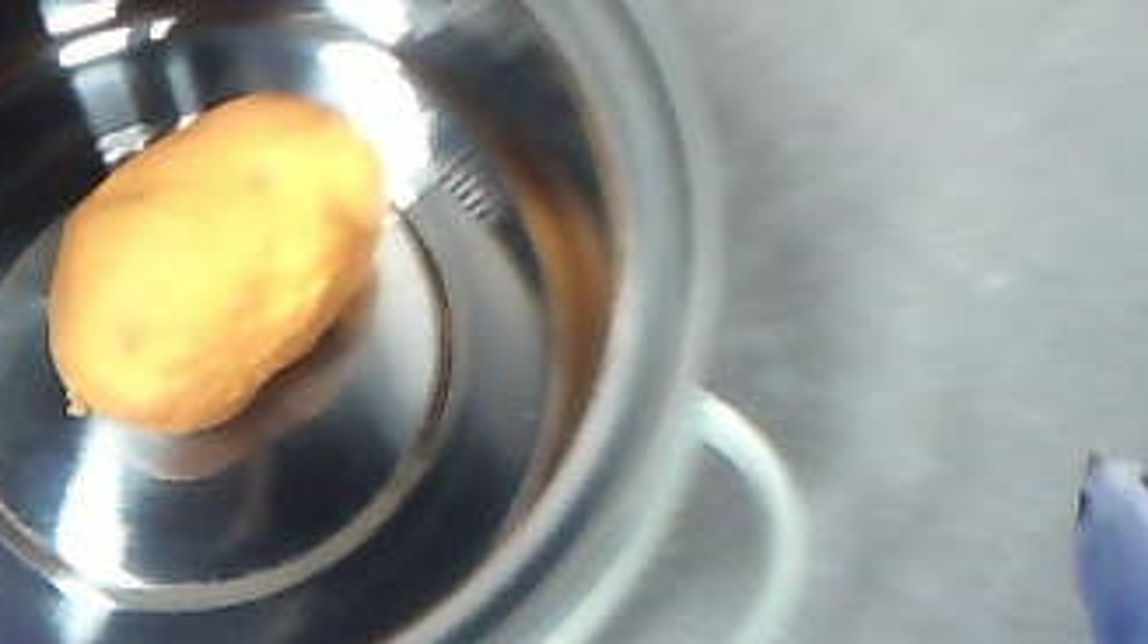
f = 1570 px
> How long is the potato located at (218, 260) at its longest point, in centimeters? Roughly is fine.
Approx. 9 cm
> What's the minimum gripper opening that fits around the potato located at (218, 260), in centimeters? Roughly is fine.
Approx. 6 cm
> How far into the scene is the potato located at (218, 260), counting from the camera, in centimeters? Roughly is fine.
Approx. 36 cm
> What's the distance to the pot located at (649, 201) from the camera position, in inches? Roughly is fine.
Approx. 14 in
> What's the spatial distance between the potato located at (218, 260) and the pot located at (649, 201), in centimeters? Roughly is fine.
Approx. 10 cm
